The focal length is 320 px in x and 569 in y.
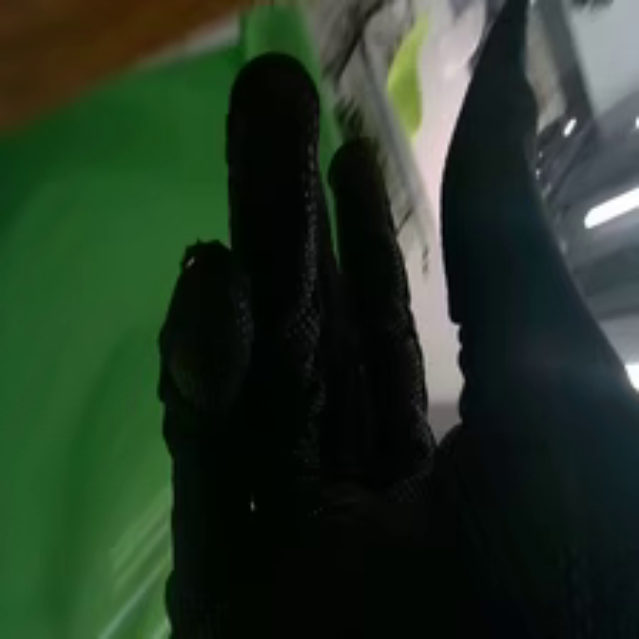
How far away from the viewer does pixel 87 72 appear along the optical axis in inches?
14.35

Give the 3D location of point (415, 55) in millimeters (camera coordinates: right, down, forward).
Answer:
(802, -1279, 2785)

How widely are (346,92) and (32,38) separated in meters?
2.902

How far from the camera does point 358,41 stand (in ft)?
9.141

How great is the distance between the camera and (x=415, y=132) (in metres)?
2.970

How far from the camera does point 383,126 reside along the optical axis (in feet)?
9.552

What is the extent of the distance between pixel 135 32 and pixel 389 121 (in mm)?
2738

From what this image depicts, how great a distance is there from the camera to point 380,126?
2.924 m

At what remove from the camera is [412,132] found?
2.967 meters

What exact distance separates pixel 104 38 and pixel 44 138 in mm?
105

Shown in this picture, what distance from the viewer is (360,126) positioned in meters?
3.005

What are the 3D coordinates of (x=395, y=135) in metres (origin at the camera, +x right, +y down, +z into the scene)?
(0.649, -0.917, 2.883)

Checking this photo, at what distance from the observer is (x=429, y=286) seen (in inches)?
113.72

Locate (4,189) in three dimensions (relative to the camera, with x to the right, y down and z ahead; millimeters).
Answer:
(-352, -79, 354)

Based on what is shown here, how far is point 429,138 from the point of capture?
3.001 metres
